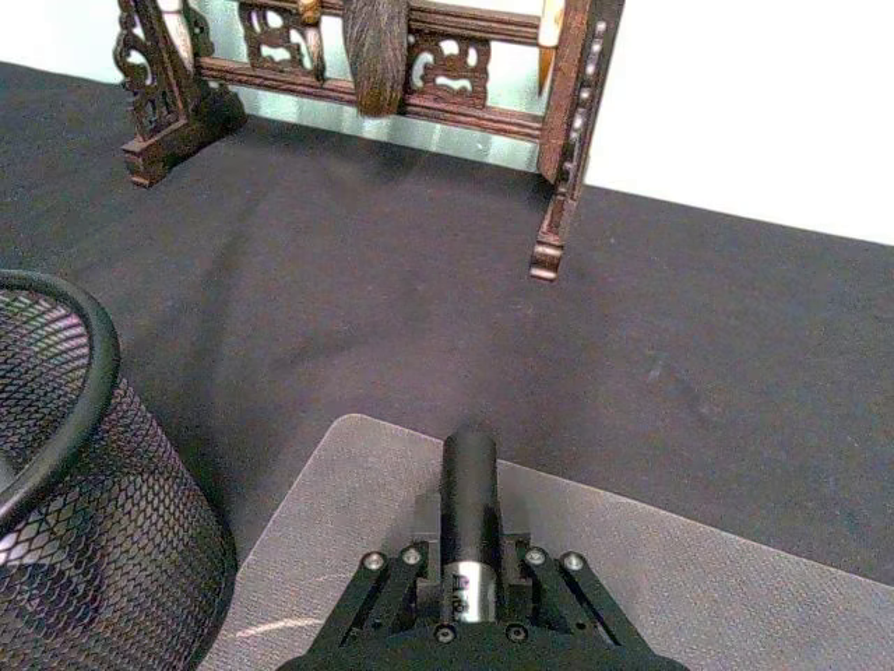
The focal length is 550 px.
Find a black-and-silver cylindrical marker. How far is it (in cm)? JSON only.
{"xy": [470, 509], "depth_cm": 15.0}
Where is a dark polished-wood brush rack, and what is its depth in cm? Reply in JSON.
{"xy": [182, 112], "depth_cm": 34.5}
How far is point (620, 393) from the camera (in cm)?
23.1
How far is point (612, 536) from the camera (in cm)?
18.7
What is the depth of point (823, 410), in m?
0.227
